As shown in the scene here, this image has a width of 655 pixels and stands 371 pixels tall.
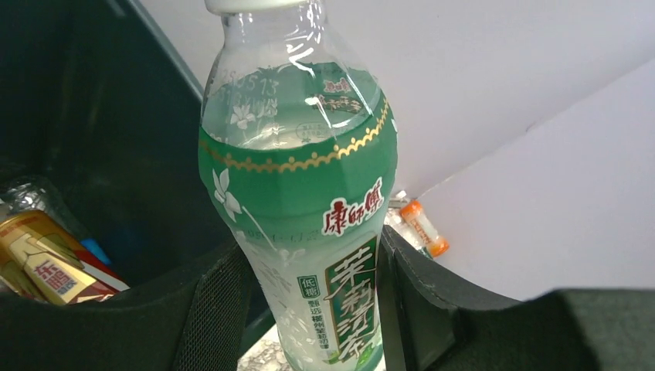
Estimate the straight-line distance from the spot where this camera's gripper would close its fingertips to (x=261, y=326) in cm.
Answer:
10.5

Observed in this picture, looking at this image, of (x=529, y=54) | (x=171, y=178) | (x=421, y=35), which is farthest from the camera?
(x=529, y=54)

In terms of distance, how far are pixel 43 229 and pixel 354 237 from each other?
0.396m

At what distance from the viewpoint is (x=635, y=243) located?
74.1 centimetres

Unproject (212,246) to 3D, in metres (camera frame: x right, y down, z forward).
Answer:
(-0.104, 0.050, 0.296)

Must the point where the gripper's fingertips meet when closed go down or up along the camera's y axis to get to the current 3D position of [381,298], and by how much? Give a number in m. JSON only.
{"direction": "down", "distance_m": 0.022}

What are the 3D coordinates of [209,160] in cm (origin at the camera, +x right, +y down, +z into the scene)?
(-3.1, -0.8, 8.6)

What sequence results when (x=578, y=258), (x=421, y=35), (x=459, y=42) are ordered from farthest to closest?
(x=578, y=258) → (x=459, y=42) → (x=421, y=35)

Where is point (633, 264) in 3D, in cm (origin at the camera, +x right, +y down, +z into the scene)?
(67.6, 16.7, 73.9)

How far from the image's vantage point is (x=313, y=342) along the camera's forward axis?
141 millimetres

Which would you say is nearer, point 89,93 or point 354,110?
point 354,110

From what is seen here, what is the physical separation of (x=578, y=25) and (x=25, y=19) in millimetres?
758

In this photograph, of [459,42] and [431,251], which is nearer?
[459,42]

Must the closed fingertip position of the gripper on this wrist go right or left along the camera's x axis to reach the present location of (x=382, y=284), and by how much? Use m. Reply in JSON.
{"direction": "right", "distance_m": 0.026}

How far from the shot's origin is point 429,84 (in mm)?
591

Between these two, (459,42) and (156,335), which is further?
(459,42)

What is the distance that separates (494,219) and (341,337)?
3.091 feet

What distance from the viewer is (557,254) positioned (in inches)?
33.15

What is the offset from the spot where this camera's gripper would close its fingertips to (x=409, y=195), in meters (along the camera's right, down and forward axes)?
(0.267, -0.001, 0.949)

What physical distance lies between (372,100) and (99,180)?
0.382 m

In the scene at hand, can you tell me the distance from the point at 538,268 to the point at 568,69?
49.0 cm

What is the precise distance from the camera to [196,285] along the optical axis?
82 mm

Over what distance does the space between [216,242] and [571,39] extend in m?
0.698

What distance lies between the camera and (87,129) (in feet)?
1.117

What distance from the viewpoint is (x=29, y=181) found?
40.8cm

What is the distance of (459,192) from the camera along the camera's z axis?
1.040m

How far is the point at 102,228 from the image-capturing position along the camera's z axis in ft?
1.312
